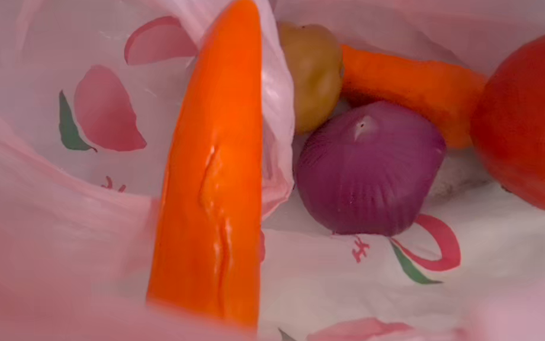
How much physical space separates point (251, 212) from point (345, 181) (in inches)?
5.52

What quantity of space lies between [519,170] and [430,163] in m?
0.04

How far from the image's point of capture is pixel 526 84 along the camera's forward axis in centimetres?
18.7

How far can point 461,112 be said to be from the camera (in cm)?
22.1

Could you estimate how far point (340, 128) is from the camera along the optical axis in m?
0.23

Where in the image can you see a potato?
(313, 76)

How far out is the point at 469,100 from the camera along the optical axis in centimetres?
21.9

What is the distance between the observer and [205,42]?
0.10 m

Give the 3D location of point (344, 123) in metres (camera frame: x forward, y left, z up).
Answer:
(0.234, -0.036, 0.023)

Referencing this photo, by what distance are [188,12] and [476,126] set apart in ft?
0.50

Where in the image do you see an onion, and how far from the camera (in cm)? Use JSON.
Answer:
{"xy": [368, 168], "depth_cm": 21.9}

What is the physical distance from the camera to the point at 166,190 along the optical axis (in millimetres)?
89

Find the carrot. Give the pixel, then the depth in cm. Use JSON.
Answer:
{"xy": [208, 185], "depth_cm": 8.4}

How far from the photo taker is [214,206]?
0.08 m

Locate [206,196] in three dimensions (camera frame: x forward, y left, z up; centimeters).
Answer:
(8.3, 1.5, -0.5)

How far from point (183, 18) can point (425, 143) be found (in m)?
0.16

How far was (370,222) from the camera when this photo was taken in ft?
0.72
